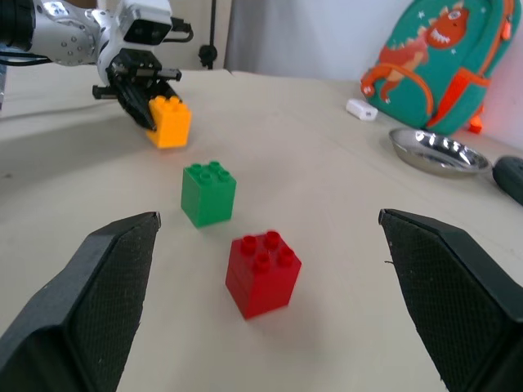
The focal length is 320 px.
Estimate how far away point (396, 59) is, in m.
0.663
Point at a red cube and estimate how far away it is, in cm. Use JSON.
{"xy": [264, 265], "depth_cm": 18.0}
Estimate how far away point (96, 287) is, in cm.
6.2
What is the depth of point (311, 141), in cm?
46.3
